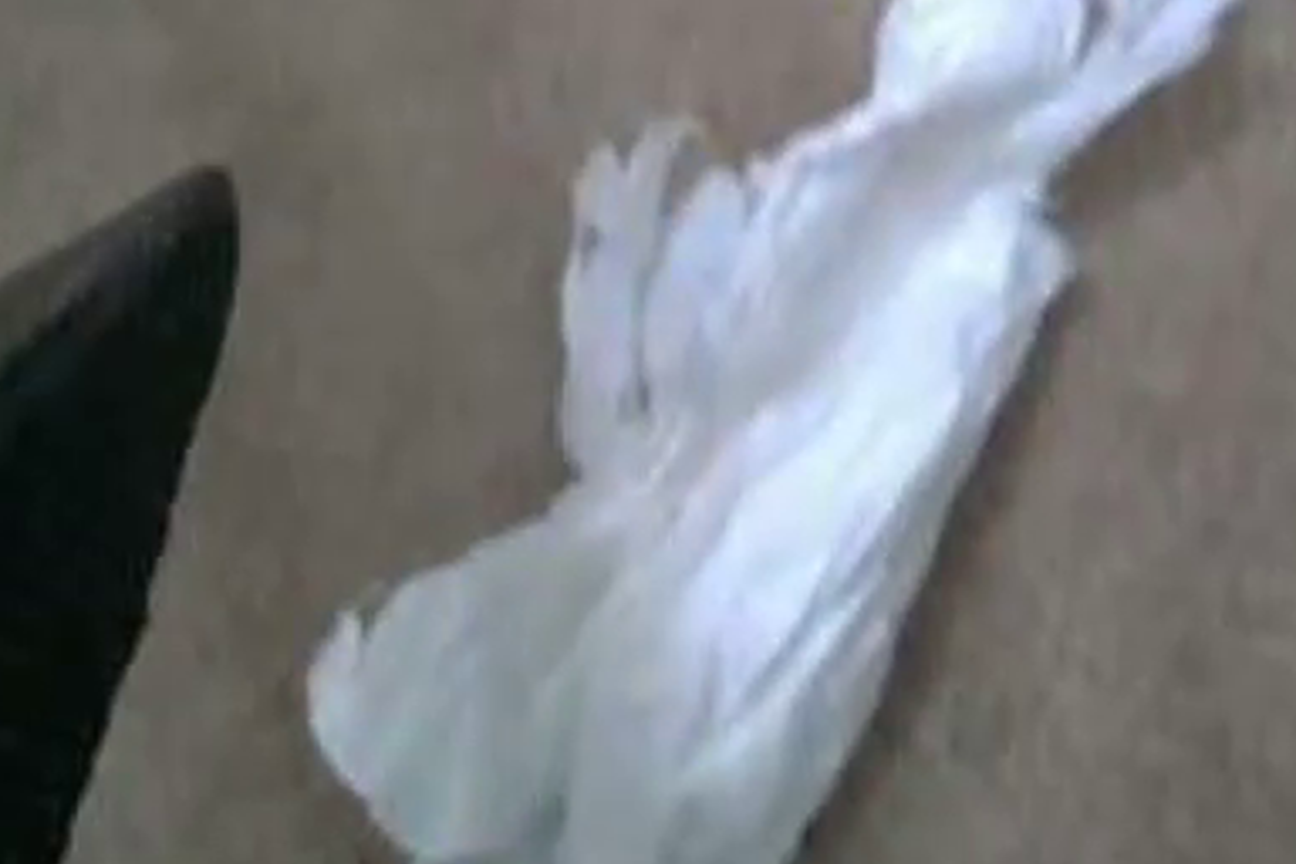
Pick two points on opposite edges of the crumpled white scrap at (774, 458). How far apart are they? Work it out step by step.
Physical size ≈ 4.3 cm
Opposite edges: (561, 341), (937, 548)
Apparent size = √((937 - 561)² + (548 - 341)²) = 429 px
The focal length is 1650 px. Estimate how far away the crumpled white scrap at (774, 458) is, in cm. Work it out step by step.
Depth = focal length × physical size / apparent size = 1650 × 4.3 / 429 = 16.5 cm
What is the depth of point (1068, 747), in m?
0.172
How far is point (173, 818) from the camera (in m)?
0.171
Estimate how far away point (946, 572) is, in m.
0.177
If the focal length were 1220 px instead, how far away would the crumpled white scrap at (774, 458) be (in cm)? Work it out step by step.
Depth = focal length × physical size / apparent size = 1220 × 4.3 / 429 = 12.2 cm
